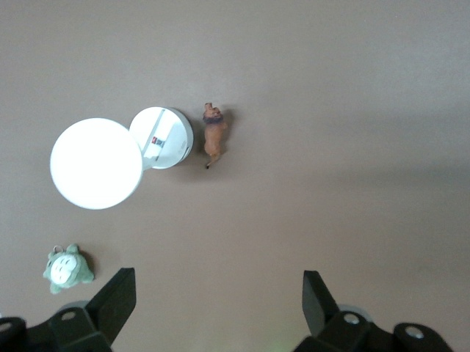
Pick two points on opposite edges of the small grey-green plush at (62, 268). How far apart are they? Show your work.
Real size ≈ 10.4 cm
Edge pixels: (43, 274), (86, 261)
Size in the image = √((86 − 43)² + (274 − 261)²) = 45 px
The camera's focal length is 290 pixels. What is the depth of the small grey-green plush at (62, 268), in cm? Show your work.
Depth = focal length × real size ÷ size in the image = 290 × 10.4 ÷ 45 = 67.0 cm
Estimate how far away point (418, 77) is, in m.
0.47
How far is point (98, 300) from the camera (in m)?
0.12
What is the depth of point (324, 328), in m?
0.10
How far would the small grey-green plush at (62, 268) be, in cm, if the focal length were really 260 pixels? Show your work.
Depth = focal length × real size ÷ size in the image = 260 × 10.4 ÷ 45 = 60.1 cm
